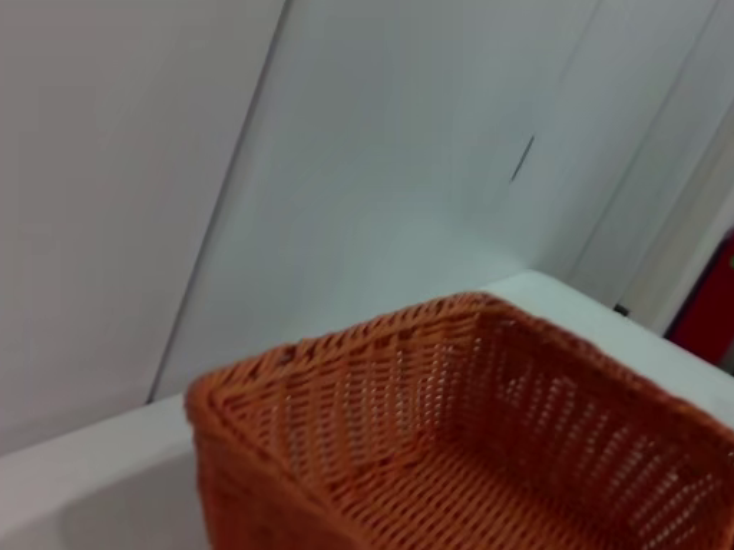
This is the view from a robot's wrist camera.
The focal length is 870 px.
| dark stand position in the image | not in the image |
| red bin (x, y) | 727,292 |
